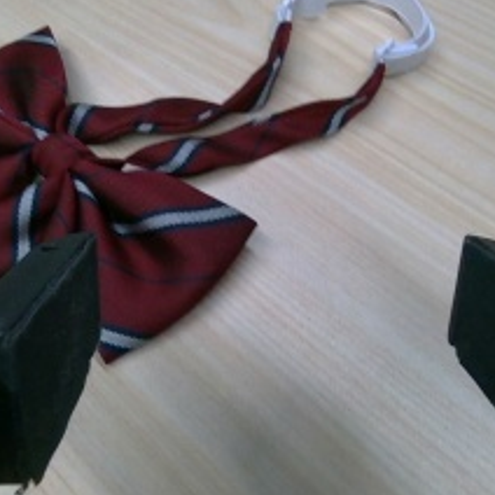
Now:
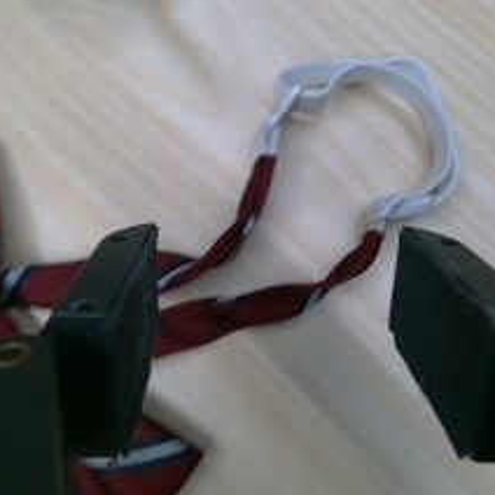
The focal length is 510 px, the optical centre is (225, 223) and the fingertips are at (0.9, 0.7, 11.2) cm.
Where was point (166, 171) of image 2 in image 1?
[202, 58]
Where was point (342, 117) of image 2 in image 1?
[337, 22]
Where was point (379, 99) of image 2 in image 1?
[363, 11]
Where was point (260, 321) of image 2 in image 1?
[295, 138]
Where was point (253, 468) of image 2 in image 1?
[302, 254]
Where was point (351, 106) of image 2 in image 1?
[343, 16]
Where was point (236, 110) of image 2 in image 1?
[254, 21]
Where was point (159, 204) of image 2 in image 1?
[198, 78]
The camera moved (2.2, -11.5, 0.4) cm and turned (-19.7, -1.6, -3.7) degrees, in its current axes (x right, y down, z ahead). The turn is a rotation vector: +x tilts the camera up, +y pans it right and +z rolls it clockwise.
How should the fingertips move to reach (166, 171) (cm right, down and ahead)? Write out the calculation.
Same point in image 1: (202, 58)
Lens distortion: small
Corrected for the turn = (202, 58) rotated by (19.7, 1.6, 3.7) degrees = (233, -171)
Disparity in y = -171 - 171 = -342 px
Pixels from centre = -171 - 223 = -394 px
Depth = (focal length · move down - pixels from centre · move ahead) / disparity = (510 · (-11.5) - (-394) · 0.4) / (-342) = (-5865 - (-157.6)) / (-342) = -5707.4 / (-342) = 16.7 cm
Right of the camera = (x - centre x) · depth / focal length = (166 - 225) · 16.7 / 510 = -1.9 cm
Down from the camera = (y - centre y) · depth / focal length = (171 - 223) · 16.7 / 510 = -1.7 cm
Offset = (right, down, depth) - fingertips = (-1.9, -1.7, 16.7) - (0.9, 0.7, 11.2) = (-2.8, -2.4, 5.5) cm
Between the fingers? no
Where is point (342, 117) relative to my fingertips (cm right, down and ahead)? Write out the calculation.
Same point in image 1: (337, 22)
Lens distortion: small
Corrected for the turn = (337, 22) rotated by (19.7, 1.6, 3.7) degrees = (403, -215)
Disparity in y = -215 - 117 = -332 px
Pixels from centre = -215 - 223 = -438 px
Depth = (focal length · move down - pixels from centre · move ahead) / disparity = (510 · (-11.5) - (-438) · 0.4) / (-332) = (-5865 - (-175.2)) / (-332) = -5689.8 / (-332) = 17.1 cm
Right of the camera = (x - centre x) · depth / focal length = (342 - 225) · 17.1 / 510 = 3.9 cm
Down from the camera = (y - centre y) · depth / focal length = (117 - 223) · 17.1 / 510 = -3.6 cm
Offset = (right, down, depth) - fingertips = (3.9, -3.6, 17.1) - (0.9, 0.7, 11.2) = (3.0, -4.3, 5.9) cm
Between the fingers? no
